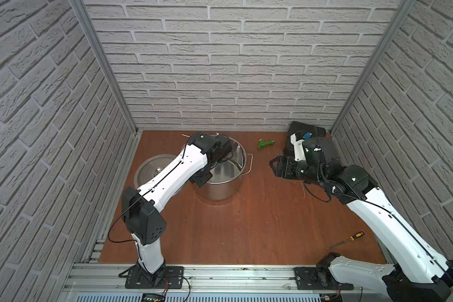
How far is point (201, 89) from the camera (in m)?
1.064
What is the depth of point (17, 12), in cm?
54.4
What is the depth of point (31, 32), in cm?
58.6
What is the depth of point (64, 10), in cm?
72.1
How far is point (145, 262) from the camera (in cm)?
59.6
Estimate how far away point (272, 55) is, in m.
0.930
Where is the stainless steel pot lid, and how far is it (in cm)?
(149, 169), 103.4 cm
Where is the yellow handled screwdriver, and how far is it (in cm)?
(351, 239), 84.5 cm
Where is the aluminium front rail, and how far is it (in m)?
(209, 279), 0.770 m
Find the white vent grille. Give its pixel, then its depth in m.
(129, 300), 0.713 m
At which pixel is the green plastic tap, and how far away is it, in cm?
(261, 143), 115.5 cm
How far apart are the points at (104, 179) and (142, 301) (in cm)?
53.9
